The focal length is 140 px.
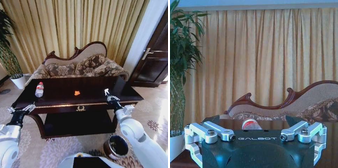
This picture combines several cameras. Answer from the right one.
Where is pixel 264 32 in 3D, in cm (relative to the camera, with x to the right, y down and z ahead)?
(18.7, -91.0, 250.6)

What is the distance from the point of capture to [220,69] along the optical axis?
2.489 metres

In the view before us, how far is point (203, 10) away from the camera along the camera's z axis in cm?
244.8

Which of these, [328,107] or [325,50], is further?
[325,50]

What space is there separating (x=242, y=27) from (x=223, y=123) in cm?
219.4

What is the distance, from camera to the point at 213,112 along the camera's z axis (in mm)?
2483

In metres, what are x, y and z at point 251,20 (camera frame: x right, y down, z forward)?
(-0.046, -1.135, 2.499)

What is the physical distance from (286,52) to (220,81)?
127.3 centimetres

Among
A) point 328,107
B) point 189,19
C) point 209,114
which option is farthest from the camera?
point 209,114

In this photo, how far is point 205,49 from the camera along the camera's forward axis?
2.492m

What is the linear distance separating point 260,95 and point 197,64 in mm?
1268

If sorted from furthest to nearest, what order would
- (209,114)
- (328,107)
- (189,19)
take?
(209,114)
(189,19)
(328,107)

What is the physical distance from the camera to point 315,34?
2513 mm

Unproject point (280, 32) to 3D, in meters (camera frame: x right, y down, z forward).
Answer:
(0.471, -0.898, 2.487)

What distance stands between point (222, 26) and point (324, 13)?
5.953 ft

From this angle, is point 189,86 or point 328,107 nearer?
point 328,107

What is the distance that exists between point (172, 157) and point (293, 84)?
2069mm

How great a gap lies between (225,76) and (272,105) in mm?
966

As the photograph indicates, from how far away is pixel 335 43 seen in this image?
2.499 m

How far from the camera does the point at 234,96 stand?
98.13 inches

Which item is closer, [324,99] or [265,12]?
[324,99]

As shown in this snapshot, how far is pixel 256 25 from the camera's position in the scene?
2502mm

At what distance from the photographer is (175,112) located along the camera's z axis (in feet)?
6.091
